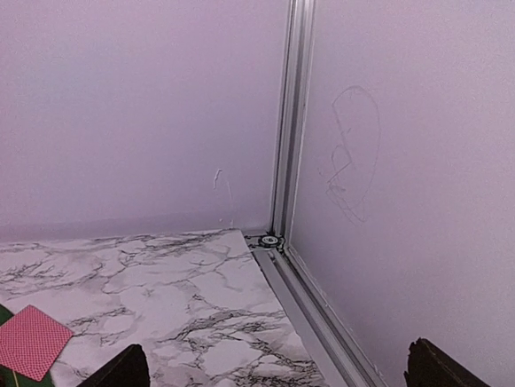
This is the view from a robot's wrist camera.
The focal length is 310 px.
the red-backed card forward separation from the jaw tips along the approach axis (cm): 8.6
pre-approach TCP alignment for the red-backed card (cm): 25.1 to the left and 13.1 down
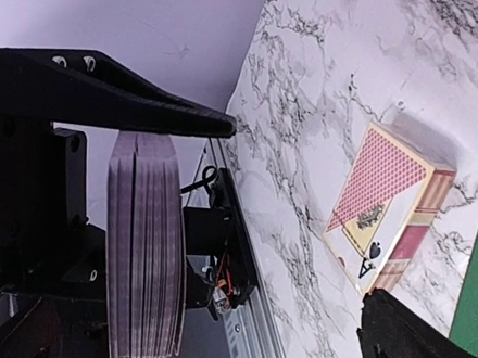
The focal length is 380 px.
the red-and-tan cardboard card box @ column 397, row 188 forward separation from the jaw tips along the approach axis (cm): 9.3
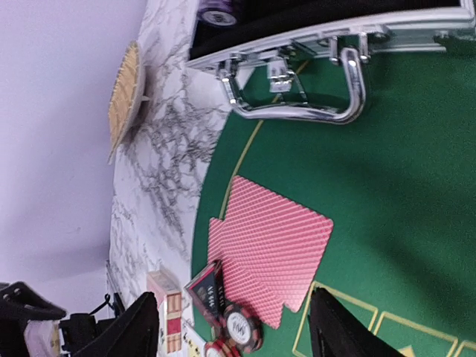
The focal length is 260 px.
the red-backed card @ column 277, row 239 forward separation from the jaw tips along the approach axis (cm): 6.3
